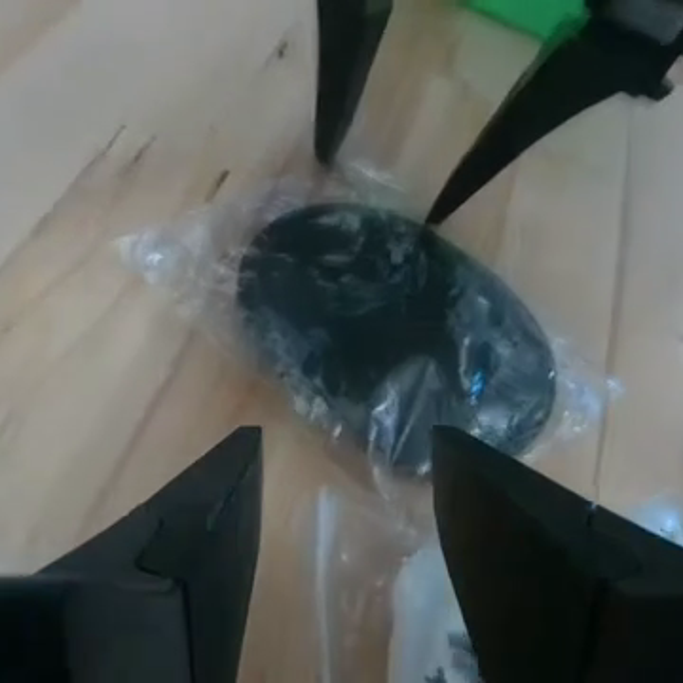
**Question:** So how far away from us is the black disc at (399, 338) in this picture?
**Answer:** ~17.6 cm

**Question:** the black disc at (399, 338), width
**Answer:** ~9.9 cm

